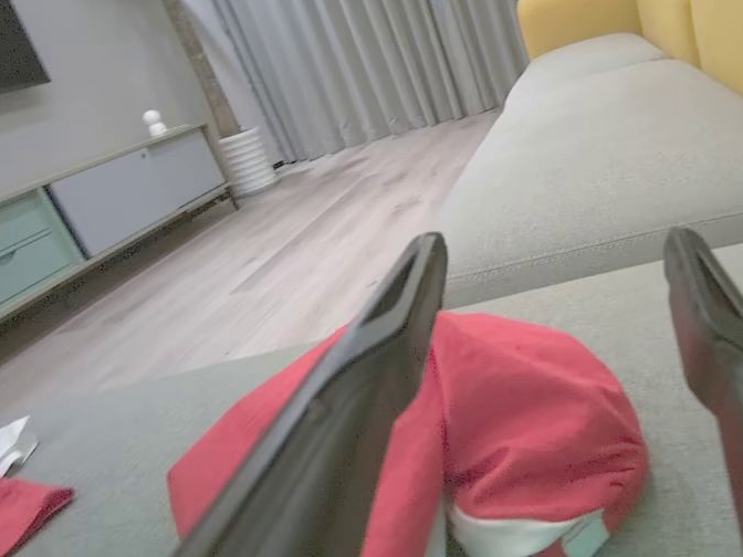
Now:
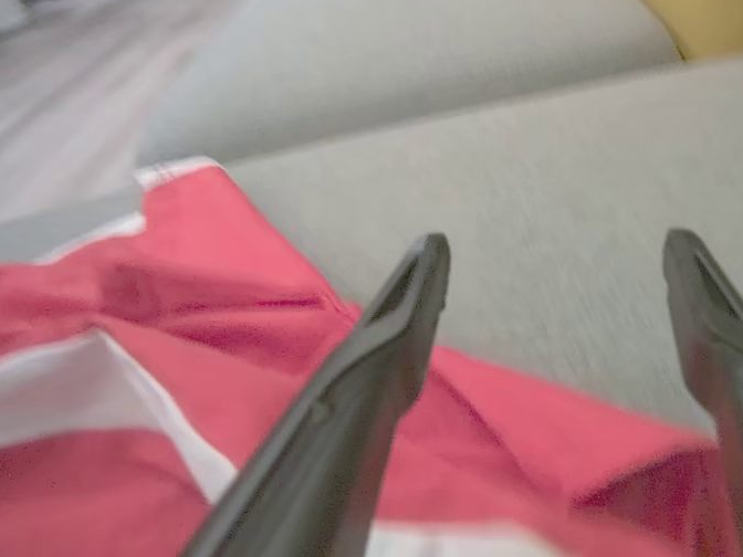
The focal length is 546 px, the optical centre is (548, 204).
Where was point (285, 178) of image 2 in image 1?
[550, 313]
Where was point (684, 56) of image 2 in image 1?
out of view
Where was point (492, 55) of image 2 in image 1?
[693, 208]
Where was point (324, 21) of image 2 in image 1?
[544, 183]
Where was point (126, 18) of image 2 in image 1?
[349, 178]
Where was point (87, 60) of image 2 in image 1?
[321, 212]
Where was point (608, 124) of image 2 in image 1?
out of view
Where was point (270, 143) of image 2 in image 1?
[508, 283]
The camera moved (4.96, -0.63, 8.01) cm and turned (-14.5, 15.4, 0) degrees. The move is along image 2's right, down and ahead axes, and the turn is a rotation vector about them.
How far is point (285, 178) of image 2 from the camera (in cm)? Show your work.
In image 1: (550, 313)
Lens distortion: small
Without the rotation = (550, 313) rotated by (14.5, -15.4, 0) degrees = (400, 174)
Shift in x = 400 − 285 = 115 px
Pixels from centre = 400 − 548 = -148 px
Depth = (focal length × move right − pixels from centre × move ahead) ÷ shift = (546 × 4.96 − (-148) × 8.01) ÷ 115 = (2708.16 − (-1185.48)) ÷ 115 = 3893.64 ÷ 115 = 33.9 cm
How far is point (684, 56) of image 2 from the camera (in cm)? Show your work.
In image 1: out of view, so can't triangulate
Depth by eye ≈ 58.1 cm
